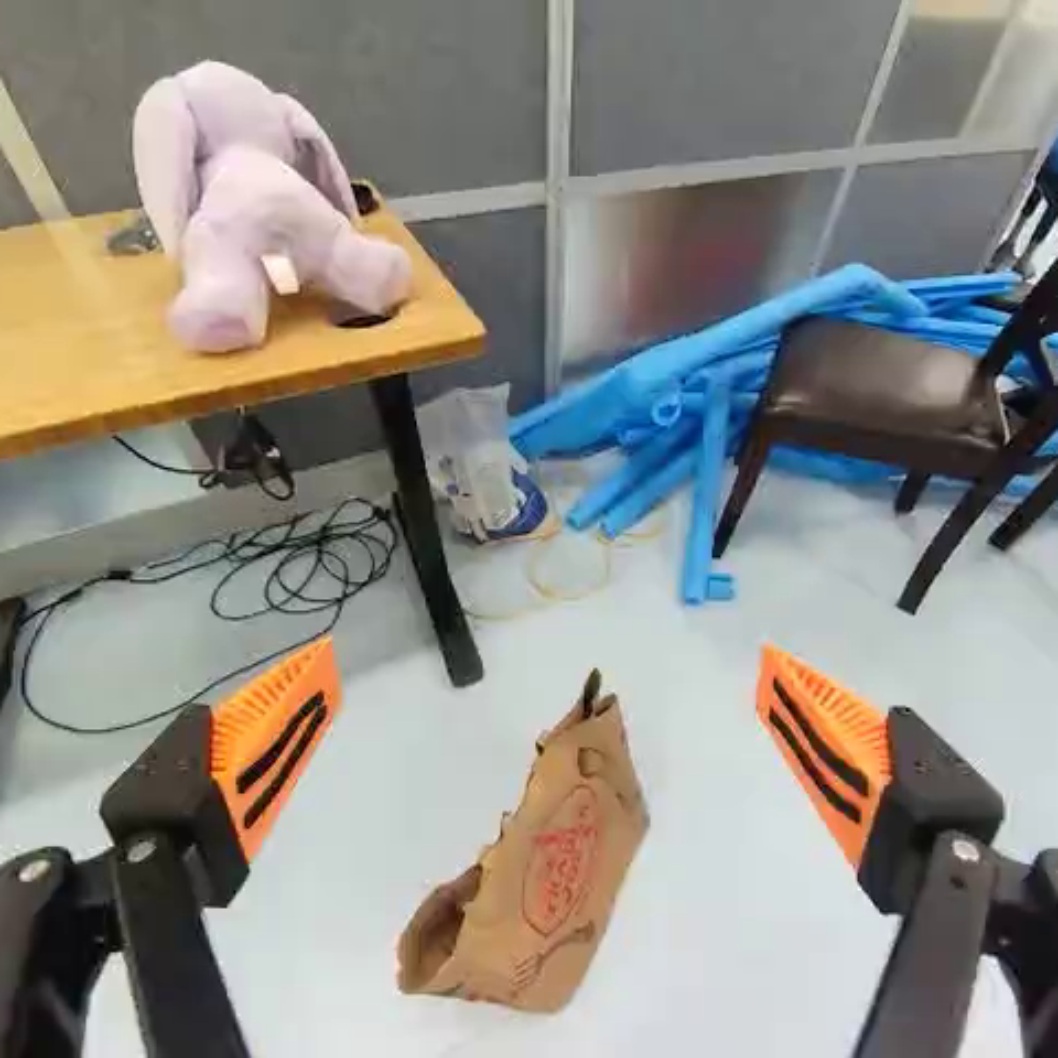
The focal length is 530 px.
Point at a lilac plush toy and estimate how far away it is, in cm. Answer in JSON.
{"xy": [241, 175], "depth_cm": 50.9}
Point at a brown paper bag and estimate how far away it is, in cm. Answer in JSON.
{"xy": [510, 935], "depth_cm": 59.1}
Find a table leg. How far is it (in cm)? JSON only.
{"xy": [391, 395], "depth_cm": 73.8}
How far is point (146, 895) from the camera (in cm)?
9.7
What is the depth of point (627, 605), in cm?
117.5
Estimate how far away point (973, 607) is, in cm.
119.0
